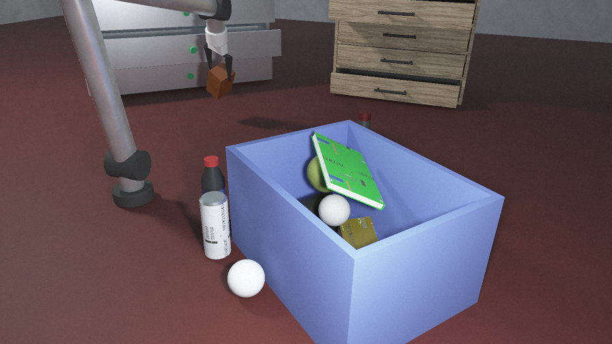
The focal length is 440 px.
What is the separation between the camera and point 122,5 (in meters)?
1.60

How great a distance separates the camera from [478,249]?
0.71 m

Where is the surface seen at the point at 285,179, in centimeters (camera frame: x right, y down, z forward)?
(-4.3, 1.7, 93.6)

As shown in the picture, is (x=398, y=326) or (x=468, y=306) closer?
(x=398, y=326)

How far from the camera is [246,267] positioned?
761 mm

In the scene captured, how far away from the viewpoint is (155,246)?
91.6cm

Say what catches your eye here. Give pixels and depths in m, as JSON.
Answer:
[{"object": "ball", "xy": [246, 278], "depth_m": 0.751}, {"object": "block", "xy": [219, 81], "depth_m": 1.433}, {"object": "can", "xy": [215, 224], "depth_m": 0.837}]

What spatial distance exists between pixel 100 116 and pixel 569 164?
4.246ft

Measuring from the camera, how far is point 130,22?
5.370ft

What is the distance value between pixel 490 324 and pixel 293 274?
34.7 centimetres

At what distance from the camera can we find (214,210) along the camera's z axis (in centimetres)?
82.2

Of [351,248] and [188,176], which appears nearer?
[351,248]

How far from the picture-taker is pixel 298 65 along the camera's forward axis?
235.8 centimetres

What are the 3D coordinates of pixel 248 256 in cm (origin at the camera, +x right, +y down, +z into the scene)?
(-11.4, 17.0, 87.3)

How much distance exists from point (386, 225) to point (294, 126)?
70.2cm

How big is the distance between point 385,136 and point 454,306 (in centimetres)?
81.7

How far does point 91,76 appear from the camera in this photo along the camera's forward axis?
0.88 meters
